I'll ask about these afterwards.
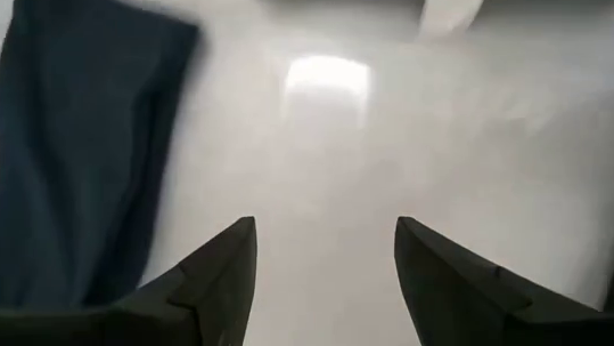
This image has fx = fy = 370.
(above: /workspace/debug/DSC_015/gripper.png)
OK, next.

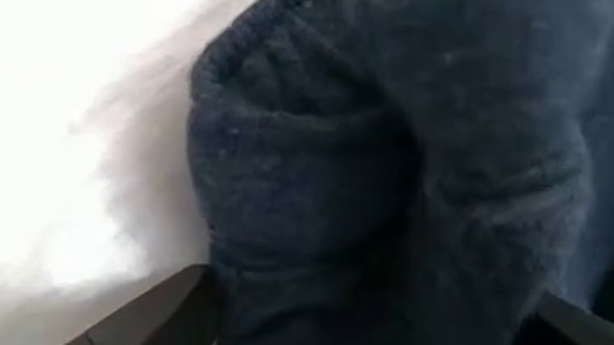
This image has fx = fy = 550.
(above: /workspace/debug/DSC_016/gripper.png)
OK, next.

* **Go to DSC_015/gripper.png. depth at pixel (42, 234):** 308 mm
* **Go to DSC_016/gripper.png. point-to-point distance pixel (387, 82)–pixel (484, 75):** 16 mm
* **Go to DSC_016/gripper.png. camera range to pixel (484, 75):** 90 mm
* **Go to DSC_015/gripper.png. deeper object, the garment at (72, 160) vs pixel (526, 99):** the garment at (72, 160)
